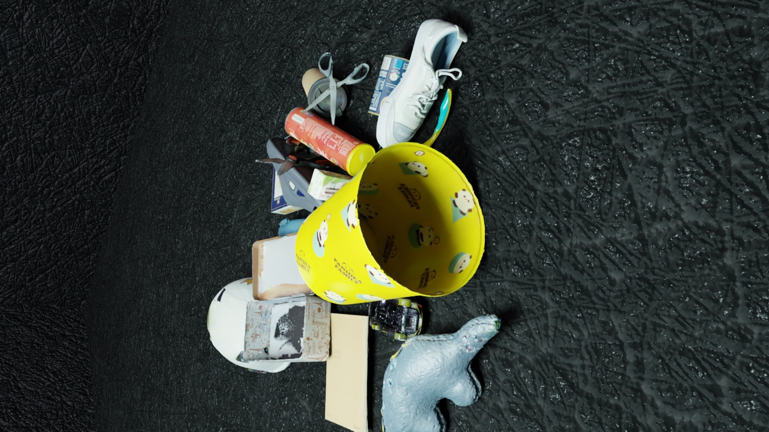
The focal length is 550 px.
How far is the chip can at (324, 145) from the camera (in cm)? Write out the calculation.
Edge pixels: (289, 113), (366, 164)
Physical size across the line of sight ≈ 19.2 cm
Size in pixels = √((366 - 289)² + (164 - 113)²) = 92 px
Depth = focal length · physical size / size in pixels = 550 · 19.2 / 92 = 114.8 cm
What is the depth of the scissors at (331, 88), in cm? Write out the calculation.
Edge pixels: (368, 64), (330, 121)
Physical size across the line of sight ≈ 14.3 cm
Size in pixels = √((368 - 330)² + (121 - 64)²) = 69 px
Depth = focal length · physical size / size in pixels = 550 · 14.3 / 69 = 114.0 cm
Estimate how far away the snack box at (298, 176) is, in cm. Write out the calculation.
Edge pixels: (284, 138), (284, 214)
Physical size across the line of sight ≈ 18.0 cm
Size in pixels = 214 - 138 = 76 px
Depth = focal length · physical size / size in pixels = 550 · 18.0 / 76 = 130.3 cm
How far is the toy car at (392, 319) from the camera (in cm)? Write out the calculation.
Edge pixels: (368, 319), (422, 319)
Physical size across the line of sight ≈ 9.5 cm
Size in pixels = 422 - 368 = 54 px
Depth = focal length · physical size / size in pixels = 550 · 9.5 / 54 = 96.8 cm
